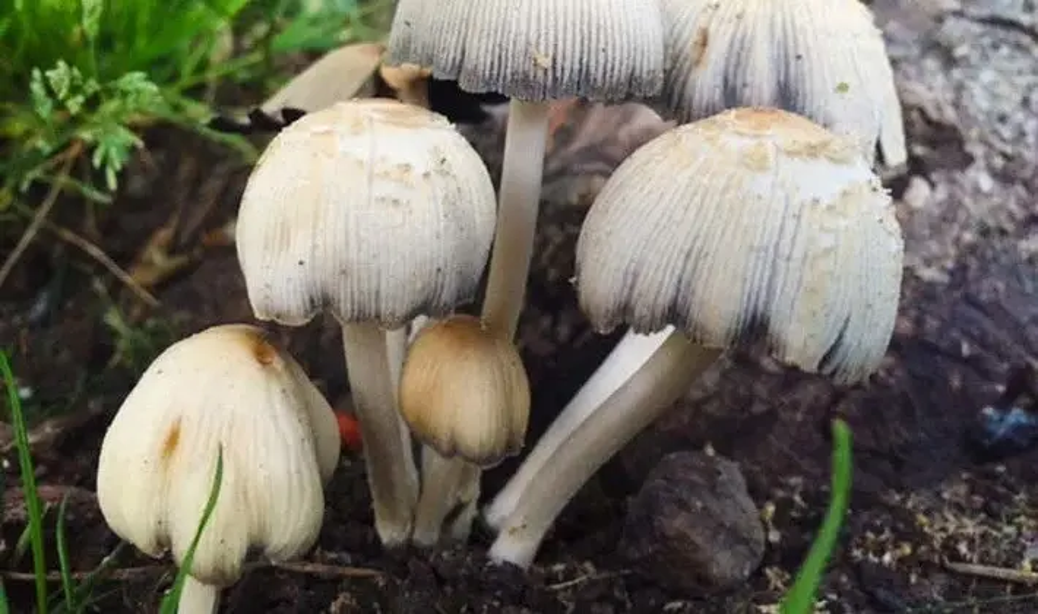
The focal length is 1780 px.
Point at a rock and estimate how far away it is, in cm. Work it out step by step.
Pixel: (693, 525)
Edge pixels: (668, 456), (718, 591)
Apparent size = √((718 − 668)² + (591 − 456)²) = 144 px
Physical size ≈ 1.5 cm
Depth = focal length × physical size ÷ apparent size = 1780 × 1.5 ÷ 144 = 18.5 cm
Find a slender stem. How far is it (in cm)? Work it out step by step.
Pixel: (515, 214)
Edge pixels: (500, 334), (532, 103)
Apparent size = √((532 − 500)² + (334 − 103)²) = 233 px
Physical size ≈ 2.4 cm
Depth = focal length × physical size ÷ apparent size = 1780 × 2.4 ÷ 233 = 18.3 cm
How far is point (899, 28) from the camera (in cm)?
23.4
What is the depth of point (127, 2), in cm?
23.1
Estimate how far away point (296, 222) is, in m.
0.158
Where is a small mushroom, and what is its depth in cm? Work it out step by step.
Pixel: (722, 275)
Edge pixels: (490, 551), (854, 143)
Apparent size = √((854 − 490)² + (551 − 143)²) = 547 px
Physical size ≈ 4.9 cm
Depth = focal length × physical size ÷ apparent size = 1780 × 4.9 ÷ 547 = 15.9 cm
